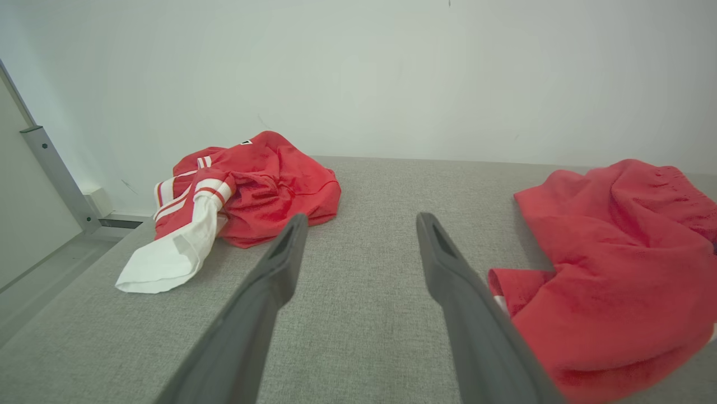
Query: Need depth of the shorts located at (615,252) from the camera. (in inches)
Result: 7.6 inches
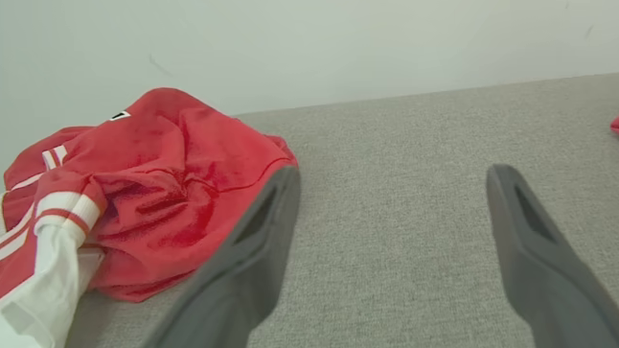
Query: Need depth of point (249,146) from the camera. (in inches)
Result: 13.4 inches
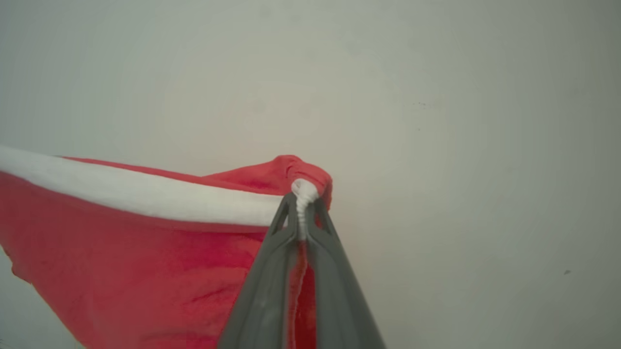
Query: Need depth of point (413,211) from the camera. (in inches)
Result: 10.3 inches
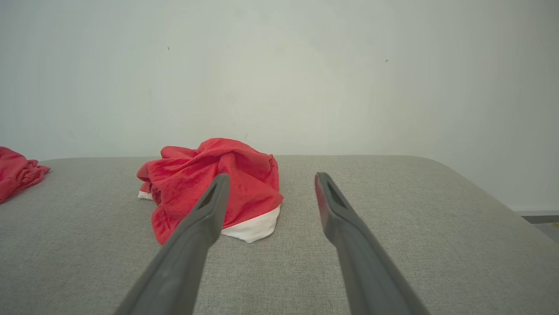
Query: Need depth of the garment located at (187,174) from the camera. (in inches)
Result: 9.7 inches
